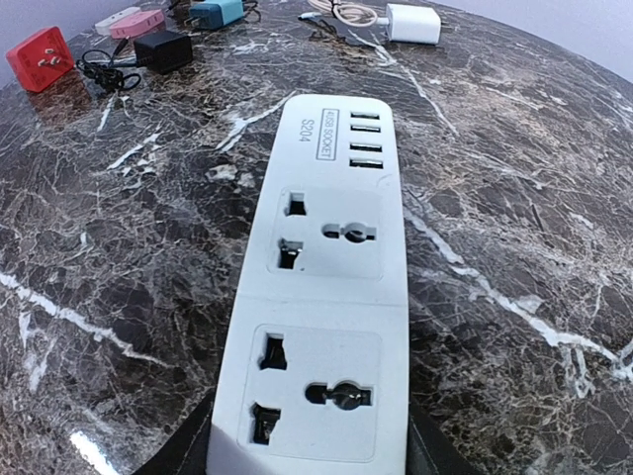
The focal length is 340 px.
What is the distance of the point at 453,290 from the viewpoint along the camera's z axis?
0.124 metres

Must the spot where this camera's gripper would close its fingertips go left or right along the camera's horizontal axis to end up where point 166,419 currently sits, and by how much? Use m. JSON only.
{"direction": "left", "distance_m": 0.050}

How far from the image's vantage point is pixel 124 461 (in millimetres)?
91

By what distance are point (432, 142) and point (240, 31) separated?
0.760ft

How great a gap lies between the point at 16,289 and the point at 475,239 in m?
0.231

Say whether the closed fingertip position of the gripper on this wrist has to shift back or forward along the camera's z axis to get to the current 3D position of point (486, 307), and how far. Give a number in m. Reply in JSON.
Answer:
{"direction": "forward", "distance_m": 0.025}

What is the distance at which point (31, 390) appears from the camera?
10.4cm

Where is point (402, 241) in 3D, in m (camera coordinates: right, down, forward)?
(0.029, 0.001, 0.102)

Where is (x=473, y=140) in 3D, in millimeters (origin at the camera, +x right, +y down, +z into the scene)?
(96, -57, 174)

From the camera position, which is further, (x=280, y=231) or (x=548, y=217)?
(x=548, y=217)

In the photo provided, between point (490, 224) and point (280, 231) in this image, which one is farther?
point (490, 224)

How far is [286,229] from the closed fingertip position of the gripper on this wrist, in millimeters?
57

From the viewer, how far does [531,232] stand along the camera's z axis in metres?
0.137

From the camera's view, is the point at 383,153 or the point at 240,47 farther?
the point at 240,47

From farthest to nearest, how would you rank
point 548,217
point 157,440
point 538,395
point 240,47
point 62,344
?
point 240,47, point 548,217, point 62,344, point 538,395, point 157,440

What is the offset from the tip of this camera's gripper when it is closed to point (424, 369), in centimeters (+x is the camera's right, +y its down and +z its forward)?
(4.0, -0.6, 1.4)

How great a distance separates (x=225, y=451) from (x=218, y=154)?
0.147 meters

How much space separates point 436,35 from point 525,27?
18.8cm

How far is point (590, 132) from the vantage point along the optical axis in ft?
0.596

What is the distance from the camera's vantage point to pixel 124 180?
6.79 inches

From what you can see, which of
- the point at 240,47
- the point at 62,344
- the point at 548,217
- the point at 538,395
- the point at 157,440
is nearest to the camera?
the point at 157,440

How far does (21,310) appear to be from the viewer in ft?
0.418

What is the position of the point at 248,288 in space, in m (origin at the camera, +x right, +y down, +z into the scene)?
(-0.017, 0.014, 0.094)

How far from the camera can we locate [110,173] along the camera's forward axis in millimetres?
177

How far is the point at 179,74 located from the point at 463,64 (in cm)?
23.0

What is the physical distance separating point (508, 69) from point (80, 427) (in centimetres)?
36.2

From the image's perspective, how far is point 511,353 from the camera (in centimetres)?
10.7
